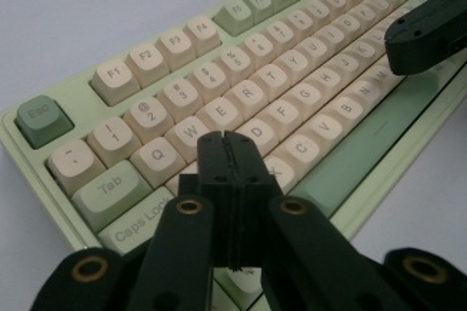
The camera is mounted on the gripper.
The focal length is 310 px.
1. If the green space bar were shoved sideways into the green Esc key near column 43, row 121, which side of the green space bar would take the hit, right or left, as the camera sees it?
left
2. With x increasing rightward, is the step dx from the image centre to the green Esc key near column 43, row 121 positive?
no
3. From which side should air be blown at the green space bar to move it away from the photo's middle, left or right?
left
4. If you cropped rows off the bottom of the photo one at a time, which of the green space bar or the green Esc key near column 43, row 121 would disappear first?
the green space bar
